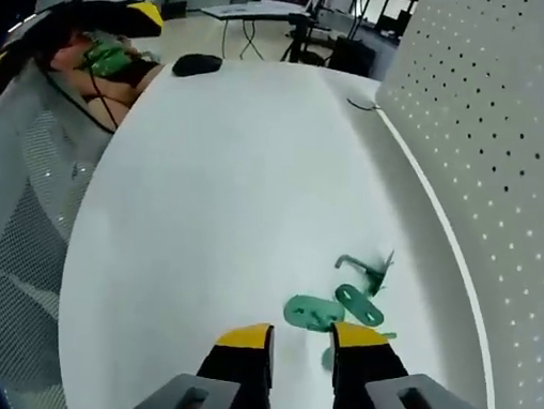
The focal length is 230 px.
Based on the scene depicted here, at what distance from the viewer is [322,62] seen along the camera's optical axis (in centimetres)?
268.4

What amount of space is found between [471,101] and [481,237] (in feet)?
0.515

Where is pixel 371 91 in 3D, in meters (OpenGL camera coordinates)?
(0.212, 0.257, -0.424)

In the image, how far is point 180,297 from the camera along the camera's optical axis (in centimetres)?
15.1

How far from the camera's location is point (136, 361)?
114mm

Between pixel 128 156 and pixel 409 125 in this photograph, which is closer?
pixel 128 156

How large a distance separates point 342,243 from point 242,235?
89mm

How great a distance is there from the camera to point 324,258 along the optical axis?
18.3 cm

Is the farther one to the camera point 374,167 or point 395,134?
point 395,134

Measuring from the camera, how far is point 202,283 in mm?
159

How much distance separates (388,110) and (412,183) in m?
0.156

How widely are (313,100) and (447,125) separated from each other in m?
0.216

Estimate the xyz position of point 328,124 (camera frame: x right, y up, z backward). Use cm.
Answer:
(7.9, 11.6, -30.5)

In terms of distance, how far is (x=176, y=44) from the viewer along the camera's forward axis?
2.353 meters

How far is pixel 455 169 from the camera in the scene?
7.89 inches

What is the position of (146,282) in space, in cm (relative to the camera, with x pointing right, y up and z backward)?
(-10.2, -5.9, -15.3)

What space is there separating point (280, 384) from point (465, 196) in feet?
0.866

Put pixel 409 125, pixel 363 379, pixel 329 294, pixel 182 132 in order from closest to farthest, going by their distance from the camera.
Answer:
pixel 363 379
pixel 329 294
pixel 182 132
pixel 409 125

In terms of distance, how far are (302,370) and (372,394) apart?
0.338 ft

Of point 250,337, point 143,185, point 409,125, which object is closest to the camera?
point 250,337

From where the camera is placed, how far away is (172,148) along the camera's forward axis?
0.241 meters

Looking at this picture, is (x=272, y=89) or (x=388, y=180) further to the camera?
(x=272, y=89)

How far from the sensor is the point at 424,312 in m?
0.156
